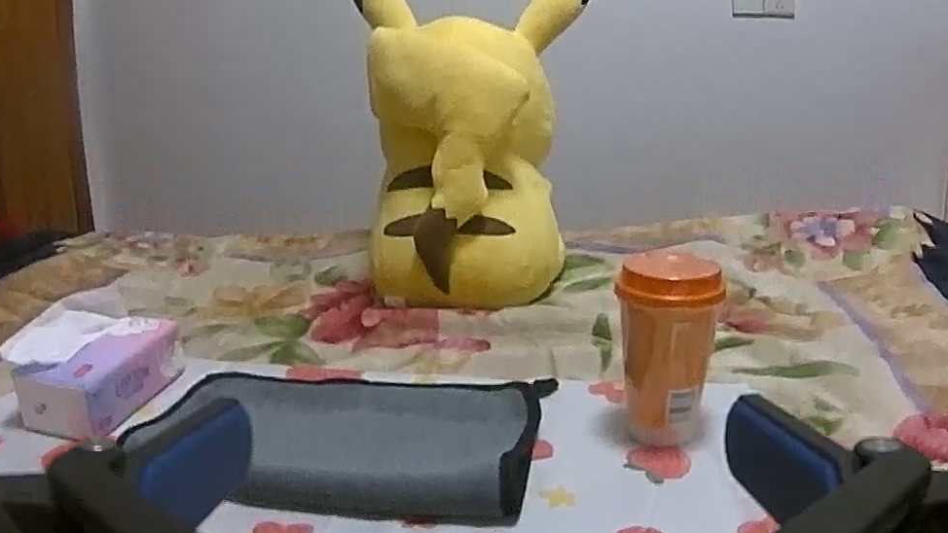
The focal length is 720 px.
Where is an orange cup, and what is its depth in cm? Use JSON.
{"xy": [670, 291], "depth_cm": 48.9}
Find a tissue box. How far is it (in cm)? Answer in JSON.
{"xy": [86, 396], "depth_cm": 50.3}
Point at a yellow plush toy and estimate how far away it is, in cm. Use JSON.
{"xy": [458, 88], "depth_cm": 80.5}
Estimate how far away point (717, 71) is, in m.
1.772
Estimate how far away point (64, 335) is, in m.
0.564
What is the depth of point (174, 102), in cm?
195.0
